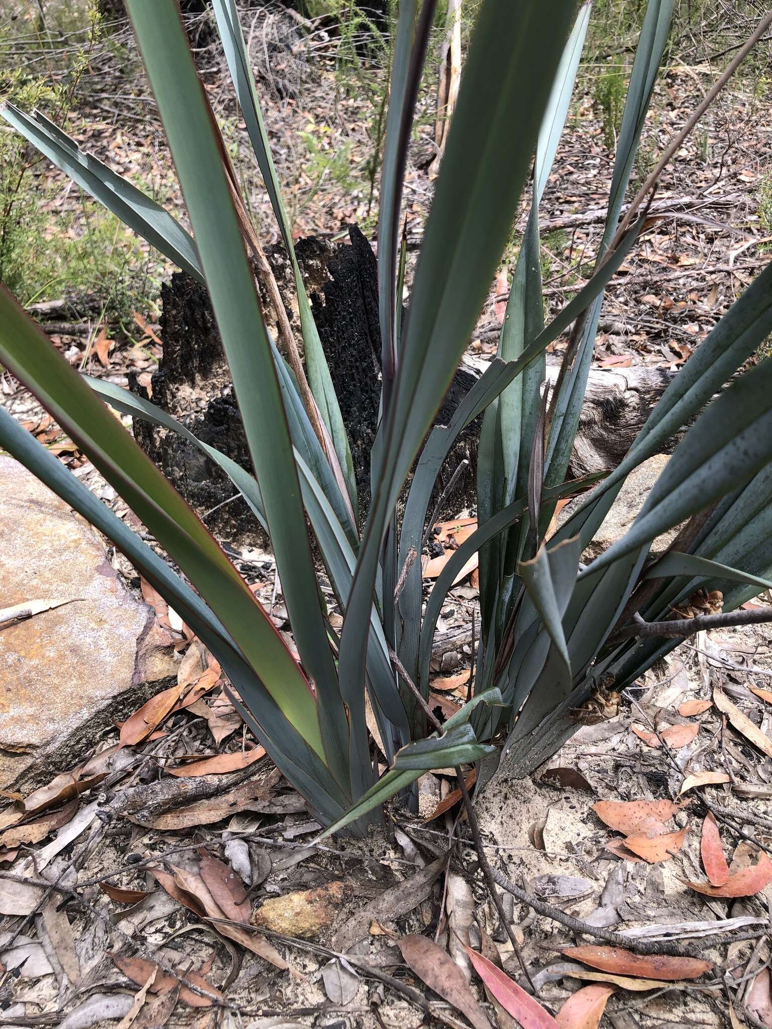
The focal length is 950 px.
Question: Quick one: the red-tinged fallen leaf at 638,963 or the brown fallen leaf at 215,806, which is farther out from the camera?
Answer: brown fallen leaf

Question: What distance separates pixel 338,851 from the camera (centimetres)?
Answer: 68.9

